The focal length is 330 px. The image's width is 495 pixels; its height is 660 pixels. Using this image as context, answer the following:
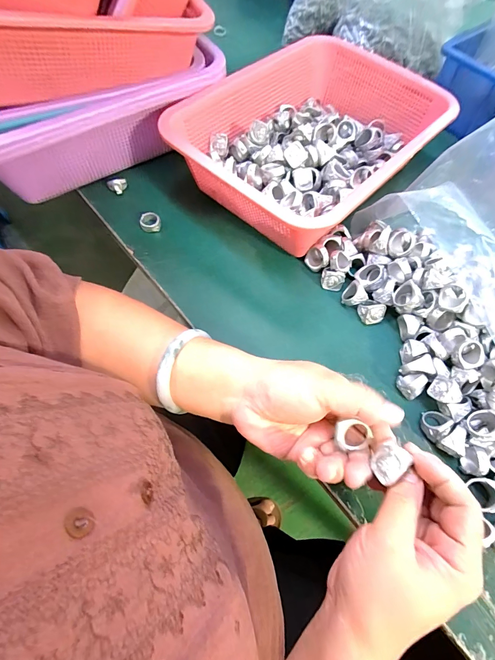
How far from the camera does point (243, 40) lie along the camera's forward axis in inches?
26.70

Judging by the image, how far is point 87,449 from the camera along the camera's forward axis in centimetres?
18.6

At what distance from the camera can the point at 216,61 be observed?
413mm

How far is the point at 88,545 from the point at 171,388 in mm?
108

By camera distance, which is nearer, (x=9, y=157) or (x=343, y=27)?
(x=9, y=157)

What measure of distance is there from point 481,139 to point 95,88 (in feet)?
1.28

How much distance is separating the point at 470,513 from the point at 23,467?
0.23 m

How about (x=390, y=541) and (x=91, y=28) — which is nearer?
(x=390, y=541)

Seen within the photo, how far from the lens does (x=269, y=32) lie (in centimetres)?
69.5

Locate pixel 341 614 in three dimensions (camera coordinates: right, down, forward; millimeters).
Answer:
(52, 159, 167)

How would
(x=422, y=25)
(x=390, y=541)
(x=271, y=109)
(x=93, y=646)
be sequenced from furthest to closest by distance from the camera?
(x=422, y=25)
(x=271, y=109)
(x=390, y=541)
(x=93, y=646)

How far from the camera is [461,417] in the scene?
27.1cm

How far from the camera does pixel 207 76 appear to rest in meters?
0.40

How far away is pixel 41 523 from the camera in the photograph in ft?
0.50

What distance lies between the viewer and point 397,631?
158 mm

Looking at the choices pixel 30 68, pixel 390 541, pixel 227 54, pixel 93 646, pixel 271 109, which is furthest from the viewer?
pixel 227 54

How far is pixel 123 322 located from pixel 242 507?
22.5cm

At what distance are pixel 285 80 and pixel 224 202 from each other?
0.20 metres

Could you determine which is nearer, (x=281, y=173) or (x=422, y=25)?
(x=281, y=173)

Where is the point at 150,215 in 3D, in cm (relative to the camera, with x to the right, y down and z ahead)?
(-10.7, -12.7, 40.2)

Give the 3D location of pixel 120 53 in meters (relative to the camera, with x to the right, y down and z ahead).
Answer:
(-0.118, -0.261, 0.355)

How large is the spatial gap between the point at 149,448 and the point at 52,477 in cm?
5.9

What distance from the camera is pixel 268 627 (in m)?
0.27
